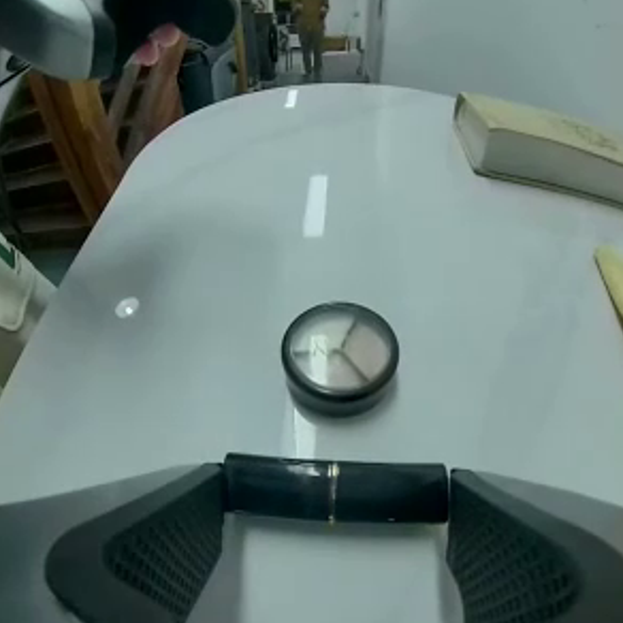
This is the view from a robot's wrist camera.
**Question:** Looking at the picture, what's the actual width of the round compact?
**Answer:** 47 mm

